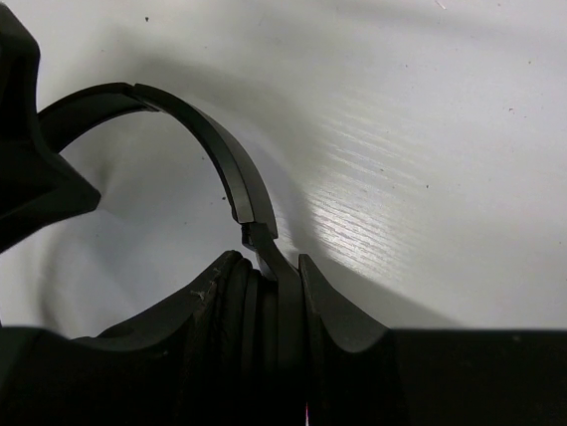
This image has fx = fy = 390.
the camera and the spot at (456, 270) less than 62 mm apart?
nope
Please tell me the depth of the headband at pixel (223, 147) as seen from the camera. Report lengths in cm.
14.1 cm
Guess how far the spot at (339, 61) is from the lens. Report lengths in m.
0.173 m
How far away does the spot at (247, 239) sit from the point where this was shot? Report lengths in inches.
5.3 in
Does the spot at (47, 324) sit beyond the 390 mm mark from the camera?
nope
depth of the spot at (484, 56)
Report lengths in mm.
154 mm
